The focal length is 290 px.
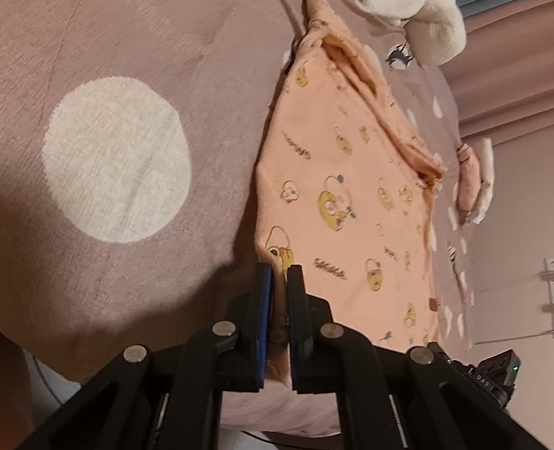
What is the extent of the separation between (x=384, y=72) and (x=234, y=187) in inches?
20.53

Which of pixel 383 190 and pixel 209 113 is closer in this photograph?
pixel 209 113

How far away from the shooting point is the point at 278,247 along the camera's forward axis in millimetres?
145

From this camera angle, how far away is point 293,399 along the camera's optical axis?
0.484 feet

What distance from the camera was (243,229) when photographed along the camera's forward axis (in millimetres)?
136

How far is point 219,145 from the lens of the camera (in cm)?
13.5

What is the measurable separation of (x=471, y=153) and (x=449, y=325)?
1.896 feet

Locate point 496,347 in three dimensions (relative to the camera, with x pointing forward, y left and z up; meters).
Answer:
(0.883, -0.924, -0.550)

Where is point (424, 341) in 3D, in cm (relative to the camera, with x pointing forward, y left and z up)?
(31.4, -18.7, -15.4)

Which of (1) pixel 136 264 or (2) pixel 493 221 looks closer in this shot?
(1) pixel 136 264

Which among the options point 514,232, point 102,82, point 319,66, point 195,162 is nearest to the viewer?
point 102,82

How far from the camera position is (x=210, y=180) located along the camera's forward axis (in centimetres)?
12.7

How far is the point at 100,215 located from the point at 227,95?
0.095 m

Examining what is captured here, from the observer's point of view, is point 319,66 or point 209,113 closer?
point 209,113

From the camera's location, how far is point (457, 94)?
1264mm

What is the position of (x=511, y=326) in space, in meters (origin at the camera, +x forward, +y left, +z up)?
(0.885, -1.004, -0.471)

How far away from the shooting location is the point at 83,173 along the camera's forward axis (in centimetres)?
8.4

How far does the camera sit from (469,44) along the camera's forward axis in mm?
989

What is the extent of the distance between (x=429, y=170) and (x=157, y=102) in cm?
42.8

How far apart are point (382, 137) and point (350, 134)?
11.6cm

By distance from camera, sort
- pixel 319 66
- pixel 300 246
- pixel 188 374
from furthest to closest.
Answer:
pixel 319 66 > pixel 300 246 > pixel 188 374

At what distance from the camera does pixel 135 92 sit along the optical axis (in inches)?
4.03

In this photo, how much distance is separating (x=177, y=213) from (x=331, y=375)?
0.083 metres
